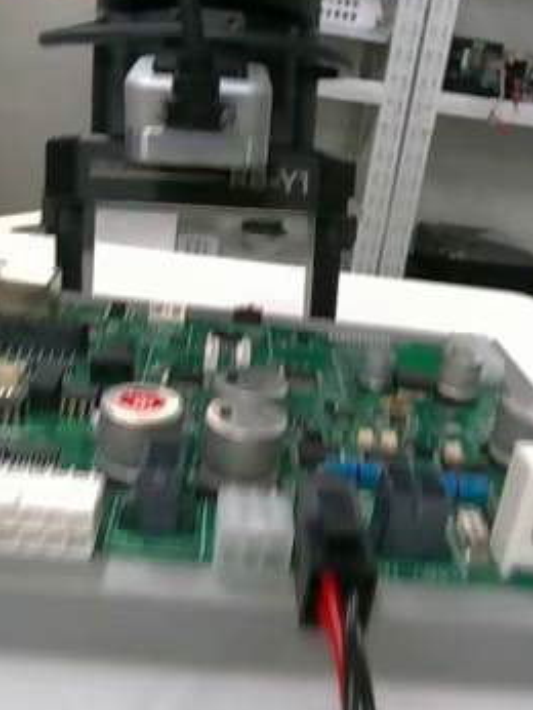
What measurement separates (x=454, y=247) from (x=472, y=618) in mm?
2627

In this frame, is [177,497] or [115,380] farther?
[115,380]

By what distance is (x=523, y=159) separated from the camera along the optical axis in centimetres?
276.9

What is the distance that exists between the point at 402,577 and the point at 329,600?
0.023 metres

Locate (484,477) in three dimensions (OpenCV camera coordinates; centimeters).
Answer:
(5.4, 3.0, 19.6)

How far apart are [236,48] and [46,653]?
0.634 feet

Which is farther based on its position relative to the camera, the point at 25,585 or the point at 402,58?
the point at 402,58

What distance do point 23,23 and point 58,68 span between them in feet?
0.351

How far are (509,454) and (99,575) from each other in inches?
4.27

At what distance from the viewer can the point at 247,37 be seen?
26.1 centimetres

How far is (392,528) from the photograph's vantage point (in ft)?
0.529

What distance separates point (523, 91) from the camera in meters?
2.419

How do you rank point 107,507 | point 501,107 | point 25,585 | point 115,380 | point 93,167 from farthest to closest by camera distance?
point 501,107
point 93,167
point 115,380
point 107,507
point 25,585

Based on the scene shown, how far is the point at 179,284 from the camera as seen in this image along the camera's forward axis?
2.573 ft

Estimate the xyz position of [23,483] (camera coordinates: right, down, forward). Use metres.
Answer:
(-0.047, 0.025, 0.155)

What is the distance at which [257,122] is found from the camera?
0.227m

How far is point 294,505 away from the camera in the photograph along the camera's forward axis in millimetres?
162

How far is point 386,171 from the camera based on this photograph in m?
2.465

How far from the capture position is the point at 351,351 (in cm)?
26.9

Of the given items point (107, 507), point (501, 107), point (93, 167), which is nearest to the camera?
point (107, 507)

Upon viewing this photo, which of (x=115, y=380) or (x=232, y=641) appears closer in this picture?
(x=232, y=641)

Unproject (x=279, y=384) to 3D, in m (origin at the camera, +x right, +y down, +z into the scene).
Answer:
(0.003, 0.008, 0.199)

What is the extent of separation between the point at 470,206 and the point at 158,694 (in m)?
2.832
